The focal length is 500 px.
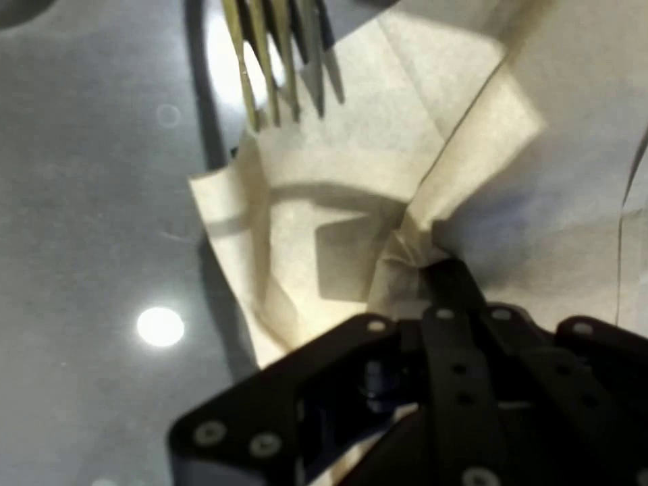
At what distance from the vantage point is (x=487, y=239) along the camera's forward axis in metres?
0.160

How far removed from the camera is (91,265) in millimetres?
179

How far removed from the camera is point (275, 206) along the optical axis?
162mm

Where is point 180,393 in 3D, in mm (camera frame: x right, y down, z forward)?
(-57, 60, 202)

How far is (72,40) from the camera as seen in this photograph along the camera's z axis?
146 millimetres

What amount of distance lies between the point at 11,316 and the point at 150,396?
2.29 inches

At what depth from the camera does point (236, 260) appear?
169mm

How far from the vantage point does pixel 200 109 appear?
152 millimetres

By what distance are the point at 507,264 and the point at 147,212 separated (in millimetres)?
121

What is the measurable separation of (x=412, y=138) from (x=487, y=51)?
0.106 ft

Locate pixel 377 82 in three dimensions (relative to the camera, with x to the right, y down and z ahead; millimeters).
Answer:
(16, -47, 146)

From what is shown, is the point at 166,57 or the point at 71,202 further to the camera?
the point at 71,202

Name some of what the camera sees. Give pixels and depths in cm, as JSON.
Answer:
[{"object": "fork", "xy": [286, 40], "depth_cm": 14.1}, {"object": "countertop", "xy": [55, 202], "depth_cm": 16.9}, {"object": "paper napkin", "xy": [560, 175], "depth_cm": 15.0}]

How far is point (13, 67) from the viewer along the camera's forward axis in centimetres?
15.0

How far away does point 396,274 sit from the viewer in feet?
0.533

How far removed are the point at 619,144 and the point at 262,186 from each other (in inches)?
4.40
